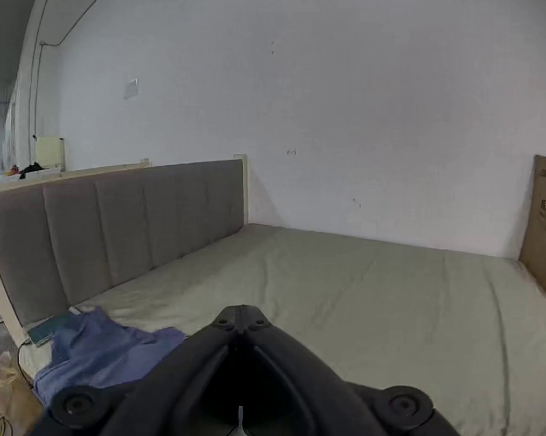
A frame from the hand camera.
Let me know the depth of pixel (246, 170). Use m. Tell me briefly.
Close to 1.249 m.

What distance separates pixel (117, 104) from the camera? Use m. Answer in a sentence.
Its depth is about 1.579 m.

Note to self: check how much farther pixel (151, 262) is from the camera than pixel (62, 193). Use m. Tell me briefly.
By about 0.303 m.

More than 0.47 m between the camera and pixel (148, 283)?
Yes

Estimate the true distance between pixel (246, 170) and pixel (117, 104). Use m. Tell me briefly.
Just about 1.426 m.

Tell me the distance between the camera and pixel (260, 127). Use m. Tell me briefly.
Somewhere near 1.165 m.

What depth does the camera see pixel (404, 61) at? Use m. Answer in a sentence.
Pixel (404, 61) sits about 0.801 m away.

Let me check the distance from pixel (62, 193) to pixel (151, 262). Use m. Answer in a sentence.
The distance is about 0.388 m.

